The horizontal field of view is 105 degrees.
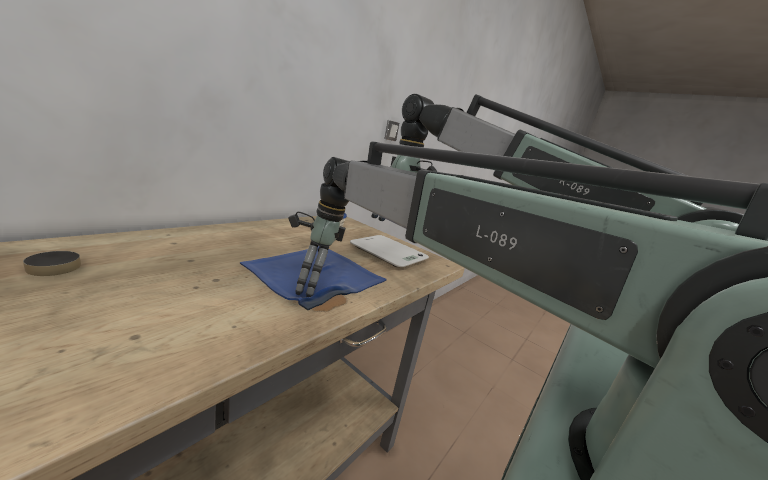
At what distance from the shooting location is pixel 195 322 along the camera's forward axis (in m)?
0.499

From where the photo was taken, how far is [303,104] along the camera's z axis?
102.8cm

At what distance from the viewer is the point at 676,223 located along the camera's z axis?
179 mm

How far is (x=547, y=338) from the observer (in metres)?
2.305

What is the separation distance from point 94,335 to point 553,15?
333.1 cm

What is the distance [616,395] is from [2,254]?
973mm

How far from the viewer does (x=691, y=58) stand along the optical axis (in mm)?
3580

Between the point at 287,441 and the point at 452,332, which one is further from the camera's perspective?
the point at 452,332

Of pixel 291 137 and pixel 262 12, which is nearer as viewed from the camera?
pixel 262 12

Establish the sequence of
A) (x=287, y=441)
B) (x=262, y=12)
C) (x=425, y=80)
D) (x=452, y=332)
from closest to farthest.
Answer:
(x=262, y=12)
(x=287, y=441)
(x=425, y=80)
(x=452, y=332)

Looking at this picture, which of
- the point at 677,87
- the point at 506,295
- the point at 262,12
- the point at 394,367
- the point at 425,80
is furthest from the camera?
the point at 677,87

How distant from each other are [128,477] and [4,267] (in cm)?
45.8

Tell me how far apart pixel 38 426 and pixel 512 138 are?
728mm

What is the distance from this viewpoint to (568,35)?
287.2cm

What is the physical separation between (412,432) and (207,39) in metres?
1.597

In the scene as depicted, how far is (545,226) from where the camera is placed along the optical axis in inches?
8.92

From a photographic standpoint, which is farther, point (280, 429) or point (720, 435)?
point (280, 429)

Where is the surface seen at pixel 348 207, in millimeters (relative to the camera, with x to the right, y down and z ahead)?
(-163, -150, 1371)

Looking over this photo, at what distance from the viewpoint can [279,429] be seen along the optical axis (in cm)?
97.6

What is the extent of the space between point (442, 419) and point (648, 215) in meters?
1.509

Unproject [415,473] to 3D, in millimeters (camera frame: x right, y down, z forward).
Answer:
(123, 915, 1166)

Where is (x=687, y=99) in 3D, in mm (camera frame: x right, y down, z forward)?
(4905, -2271, 4813)

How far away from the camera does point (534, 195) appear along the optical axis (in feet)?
0.782
